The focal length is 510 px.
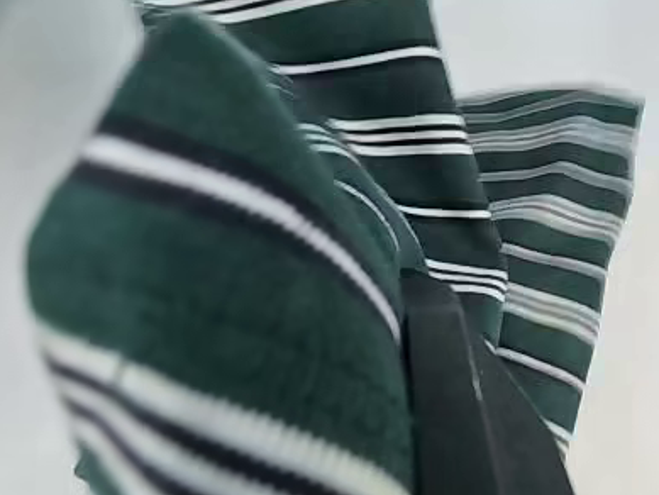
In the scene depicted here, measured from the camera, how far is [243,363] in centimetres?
6.7

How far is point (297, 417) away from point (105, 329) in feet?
0.096

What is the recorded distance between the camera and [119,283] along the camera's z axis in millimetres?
74

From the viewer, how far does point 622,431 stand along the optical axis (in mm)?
146

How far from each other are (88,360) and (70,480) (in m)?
0.118

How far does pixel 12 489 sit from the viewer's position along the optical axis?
0.544ft

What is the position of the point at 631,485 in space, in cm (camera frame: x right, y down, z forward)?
(8.6, 6.8, 13.7)

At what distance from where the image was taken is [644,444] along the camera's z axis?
14.3cm

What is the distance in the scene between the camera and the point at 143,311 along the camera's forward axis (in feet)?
0.235

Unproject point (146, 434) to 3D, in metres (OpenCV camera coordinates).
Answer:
(-0.023, 0.024, 0.067)

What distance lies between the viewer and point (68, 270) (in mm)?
78

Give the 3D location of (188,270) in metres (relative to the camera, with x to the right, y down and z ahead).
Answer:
(-0.020, 0.003, 0.074)

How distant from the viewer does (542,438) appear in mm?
63

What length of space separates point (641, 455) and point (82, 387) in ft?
0.488

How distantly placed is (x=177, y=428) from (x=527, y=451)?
0.044 meters

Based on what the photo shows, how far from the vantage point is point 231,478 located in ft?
0.205

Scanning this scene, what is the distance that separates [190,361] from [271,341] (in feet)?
0.035
